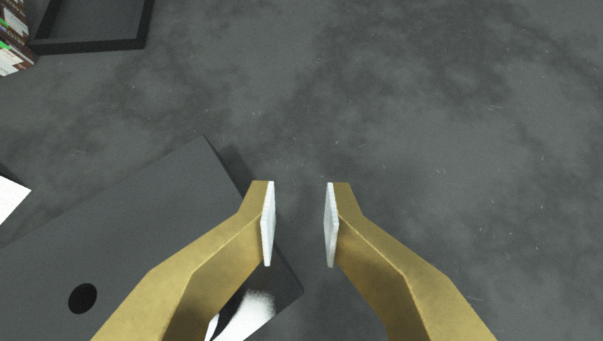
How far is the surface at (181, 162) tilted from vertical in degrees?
90 degrees
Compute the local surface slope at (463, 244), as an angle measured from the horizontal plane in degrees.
0 degrees
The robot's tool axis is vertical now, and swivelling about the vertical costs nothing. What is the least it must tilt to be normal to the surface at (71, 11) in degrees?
0 degrees
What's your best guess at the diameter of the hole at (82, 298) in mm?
15 millimetres
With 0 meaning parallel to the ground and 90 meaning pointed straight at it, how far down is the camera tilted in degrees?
69 degrees
